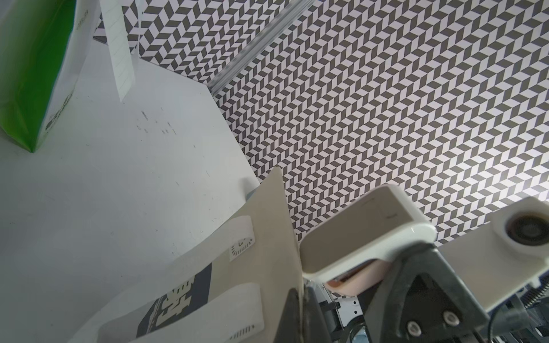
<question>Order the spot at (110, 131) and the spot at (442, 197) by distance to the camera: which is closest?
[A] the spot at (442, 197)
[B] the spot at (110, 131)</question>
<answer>B</answer>
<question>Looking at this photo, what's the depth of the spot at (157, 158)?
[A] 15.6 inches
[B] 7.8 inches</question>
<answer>A</answer>
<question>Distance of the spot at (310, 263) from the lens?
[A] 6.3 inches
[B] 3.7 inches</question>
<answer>B</answer>
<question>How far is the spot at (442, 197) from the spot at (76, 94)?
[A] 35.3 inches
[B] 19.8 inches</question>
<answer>A</answer>
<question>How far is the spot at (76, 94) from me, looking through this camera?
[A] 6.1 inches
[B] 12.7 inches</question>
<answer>B</answer>
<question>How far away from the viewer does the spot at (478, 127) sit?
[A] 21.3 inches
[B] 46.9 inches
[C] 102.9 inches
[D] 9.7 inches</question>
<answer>A</answer>
